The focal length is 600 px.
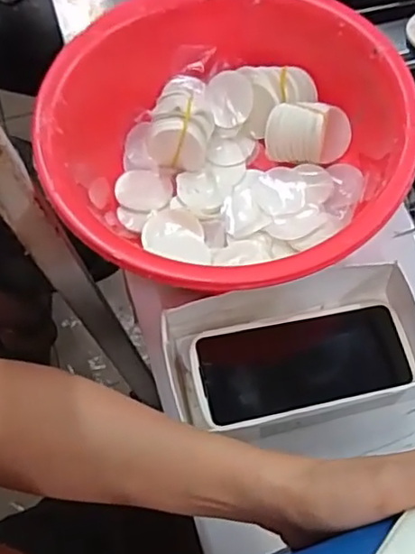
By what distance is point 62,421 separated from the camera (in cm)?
34.0

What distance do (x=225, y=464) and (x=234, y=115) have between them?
0.349 metres

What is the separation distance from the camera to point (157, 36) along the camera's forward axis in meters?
0.548

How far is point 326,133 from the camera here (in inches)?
20.88

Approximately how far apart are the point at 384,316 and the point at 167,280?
183mm

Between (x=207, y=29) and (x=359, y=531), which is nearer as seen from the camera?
(x=359, y=531)

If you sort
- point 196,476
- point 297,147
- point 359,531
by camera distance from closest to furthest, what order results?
point 359,531 → point 196,476 → point 297,147

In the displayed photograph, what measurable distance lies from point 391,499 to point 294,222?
0.298 metres

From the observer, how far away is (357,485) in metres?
0.267

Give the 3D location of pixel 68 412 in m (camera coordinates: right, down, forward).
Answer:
(-0.074, 0.077, 0.342)

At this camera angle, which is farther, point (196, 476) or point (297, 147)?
point (297, 147)

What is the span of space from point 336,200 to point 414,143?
4.31 inches

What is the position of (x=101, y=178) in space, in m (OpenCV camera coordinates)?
(-0.091, -0.086, 0.576)

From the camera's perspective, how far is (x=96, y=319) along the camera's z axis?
0.620 meters

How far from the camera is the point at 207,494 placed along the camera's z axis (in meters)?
0.315

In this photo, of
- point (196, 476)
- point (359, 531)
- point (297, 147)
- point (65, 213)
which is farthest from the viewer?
point (297, 147)

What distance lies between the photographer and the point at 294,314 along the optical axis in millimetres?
478

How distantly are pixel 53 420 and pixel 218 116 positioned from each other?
33.3cm

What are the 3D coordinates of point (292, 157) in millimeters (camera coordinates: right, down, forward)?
(79, -105, 543)

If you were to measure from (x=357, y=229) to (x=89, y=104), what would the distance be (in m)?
0.264

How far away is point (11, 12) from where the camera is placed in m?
0.827

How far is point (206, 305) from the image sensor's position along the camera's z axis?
0.455 metres

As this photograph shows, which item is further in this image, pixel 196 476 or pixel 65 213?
pixel 65 213
